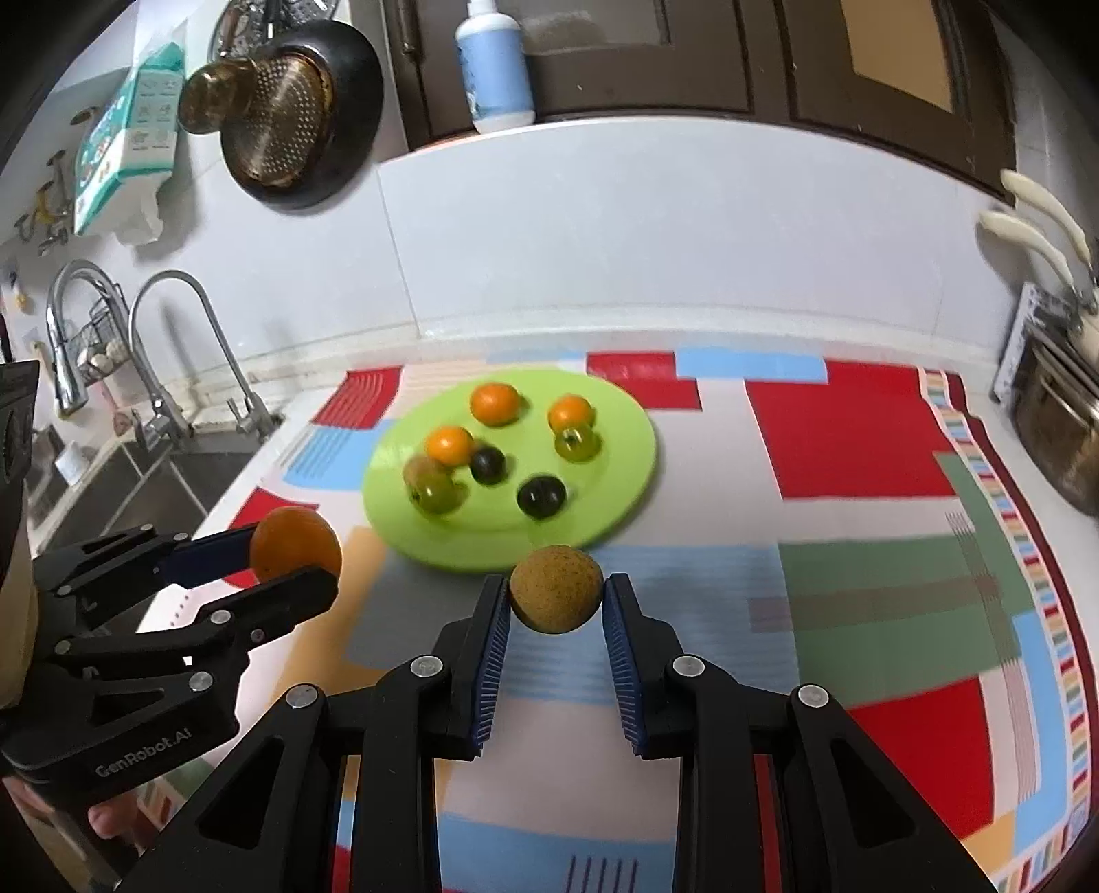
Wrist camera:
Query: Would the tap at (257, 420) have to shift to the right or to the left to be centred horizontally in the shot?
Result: Right.
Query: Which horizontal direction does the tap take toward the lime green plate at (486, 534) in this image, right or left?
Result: Right.
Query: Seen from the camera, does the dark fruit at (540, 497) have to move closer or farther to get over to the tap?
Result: Farther.
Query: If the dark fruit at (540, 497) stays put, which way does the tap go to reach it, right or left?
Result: Right.
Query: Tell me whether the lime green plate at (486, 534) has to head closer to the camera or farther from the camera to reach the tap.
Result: Farther.
